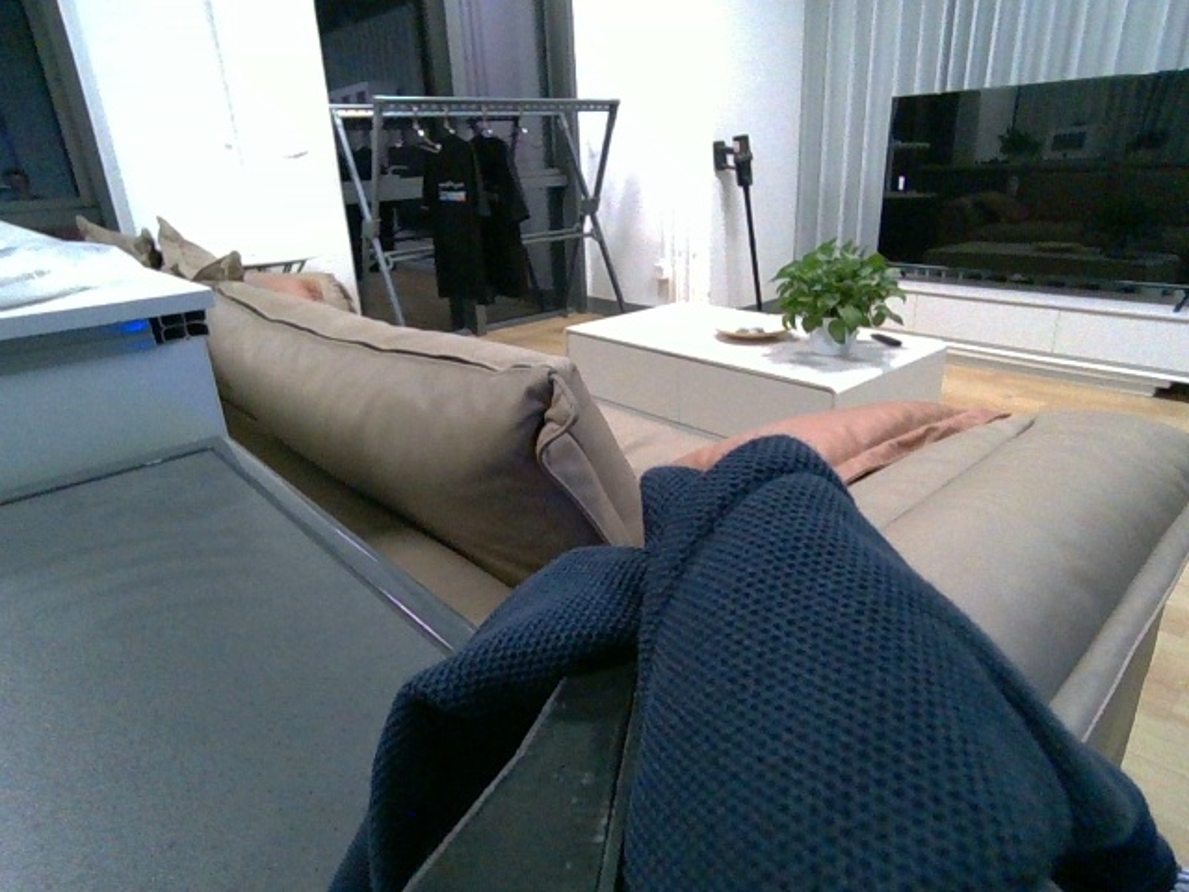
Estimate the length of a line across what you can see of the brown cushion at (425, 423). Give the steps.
Actual size ≈ 18.4 cm
Opposite edges: (404, 515), (446, 334)
Size in the image = √((446 - 404)² + (515 - 334)²) = 186 px
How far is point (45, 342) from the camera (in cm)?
54.7
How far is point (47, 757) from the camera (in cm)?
28.6
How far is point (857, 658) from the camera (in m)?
0.061
